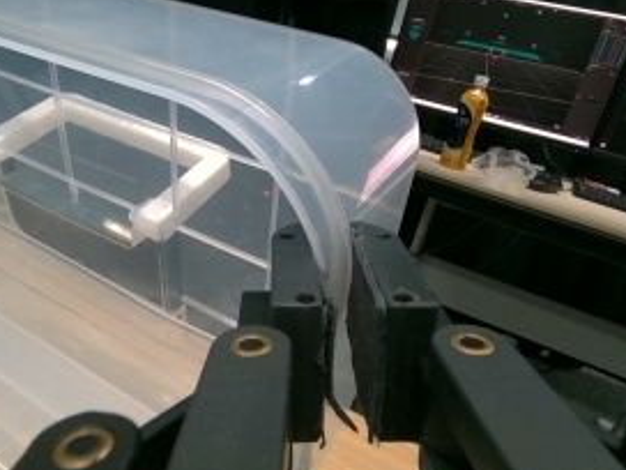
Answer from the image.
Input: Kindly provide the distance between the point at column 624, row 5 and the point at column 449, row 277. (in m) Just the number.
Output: 0.93
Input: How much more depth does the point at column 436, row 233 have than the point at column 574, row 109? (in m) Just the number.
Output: 0.31
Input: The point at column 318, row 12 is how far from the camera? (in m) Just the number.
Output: 1.76
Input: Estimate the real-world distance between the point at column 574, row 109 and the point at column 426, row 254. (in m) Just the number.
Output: 0.61
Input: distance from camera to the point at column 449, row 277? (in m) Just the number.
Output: 1.65
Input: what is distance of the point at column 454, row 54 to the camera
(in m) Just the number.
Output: 1.47
